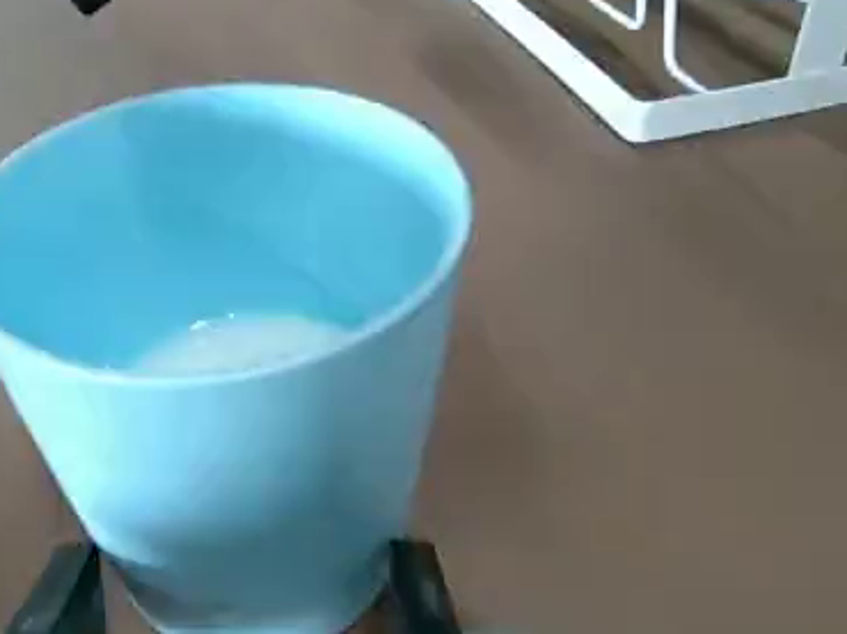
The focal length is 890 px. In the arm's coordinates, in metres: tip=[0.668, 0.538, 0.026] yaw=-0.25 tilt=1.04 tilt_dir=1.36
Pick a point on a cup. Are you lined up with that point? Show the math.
Cup: at (216, 351)
Where the gripper would land if lowered vertically: (263, 629)
Error right in the image ≈ -0.006 m
Error up in the image ≈ 0.035 m
Image right, in the arm's axes = (cos(yaw), sin(yaw)) = (cos(-0.25), sin(-0.25)) = (0.969, -0.247)
Image up, in the arm's axes = (-sin(yaw), cos(yaw)) = (0.247, 0.969)
Move = error right * image right + error up * image up = -0.006 * (0.969, -0.247) + 0.035 * (0.247, 0.969) = (0.003, 0.035) m
New position = tip + move = (0.668, 0.538) + (0.003, 0.035) = (0.671, 0.573) m
Length of the move = sqrt(0.003^2 + 0.035^2) = 0.035 m
Lined up (within 0.02 m)? 0.035 >= 0.02, so no
